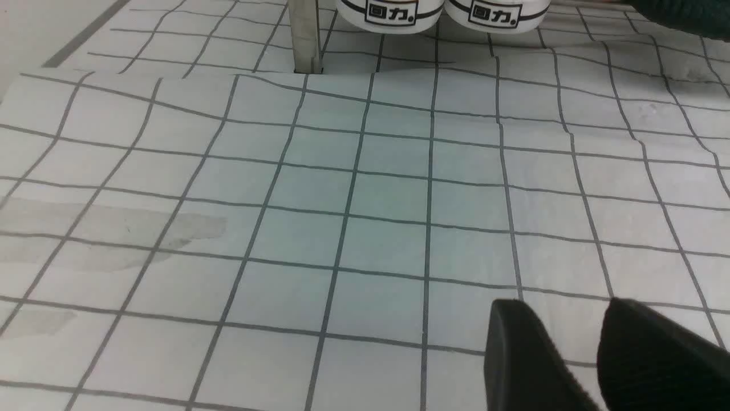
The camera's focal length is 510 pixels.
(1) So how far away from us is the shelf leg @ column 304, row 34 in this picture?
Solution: 372 millimeters
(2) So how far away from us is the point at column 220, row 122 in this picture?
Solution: 354 millimeters
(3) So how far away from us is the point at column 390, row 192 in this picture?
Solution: 313 millimeters
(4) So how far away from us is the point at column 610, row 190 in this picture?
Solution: 323 millimeters
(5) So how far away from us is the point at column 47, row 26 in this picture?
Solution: 440 millimeters
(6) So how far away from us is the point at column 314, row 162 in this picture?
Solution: 329 millimeters
